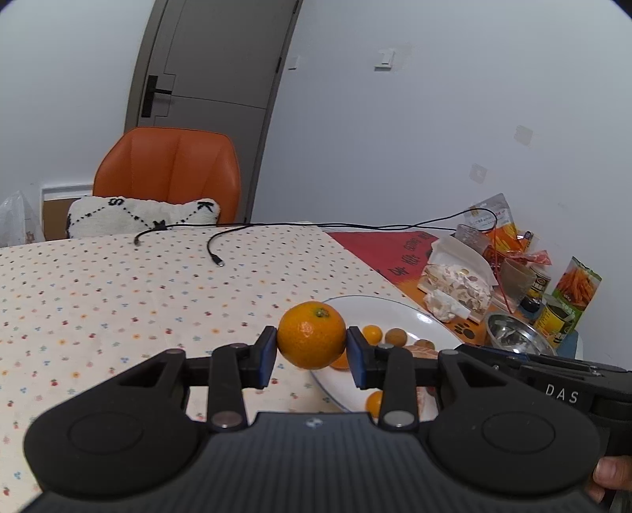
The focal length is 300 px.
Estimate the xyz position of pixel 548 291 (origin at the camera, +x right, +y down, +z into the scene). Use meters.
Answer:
(0.663, 0.080, 0.637)

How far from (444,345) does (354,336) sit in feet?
0.827

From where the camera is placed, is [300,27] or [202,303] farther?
[300,27]

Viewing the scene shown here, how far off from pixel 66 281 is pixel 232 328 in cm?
24.5

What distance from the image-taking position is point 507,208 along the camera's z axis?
687mm

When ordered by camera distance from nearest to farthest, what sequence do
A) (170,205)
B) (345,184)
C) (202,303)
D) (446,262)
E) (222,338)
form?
1. (222,338)
2. (202,303)
3. (446,262)
4. (170,205)
5. (345,184)

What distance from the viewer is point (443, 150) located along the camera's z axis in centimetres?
88.0

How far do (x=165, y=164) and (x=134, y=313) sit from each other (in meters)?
0.689

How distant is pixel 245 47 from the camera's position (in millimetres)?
1351

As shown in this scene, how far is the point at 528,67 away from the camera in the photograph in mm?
571

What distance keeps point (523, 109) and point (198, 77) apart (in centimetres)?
155.4

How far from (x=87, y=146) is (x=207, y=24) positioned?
0.935 m

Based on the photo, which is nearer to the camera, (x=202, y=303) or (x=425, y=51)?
(x=202, y=303)

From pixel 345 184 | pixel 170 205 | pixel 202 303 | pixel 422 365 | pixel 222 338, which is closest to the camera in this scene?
pixel 422 365

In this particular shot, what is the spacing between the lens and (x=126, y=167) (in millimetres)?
735

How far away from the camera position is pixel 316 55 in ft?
4.283

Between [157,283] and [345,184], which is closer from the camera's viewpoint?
[157,283]

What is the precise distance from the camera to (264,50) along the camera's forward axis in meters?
1.427

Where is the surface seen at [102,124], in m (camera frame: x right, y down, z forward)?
(-1.120, -0.735, 1.121)

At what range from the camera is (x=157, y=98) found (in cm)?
123.1

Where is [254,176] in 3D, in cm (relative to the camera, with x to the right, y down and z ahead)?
(-39.3, -57.3, 185.8)

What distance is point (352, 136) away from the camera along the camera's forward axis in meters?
1.193

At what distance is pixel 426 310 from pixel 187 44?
1.692 metres
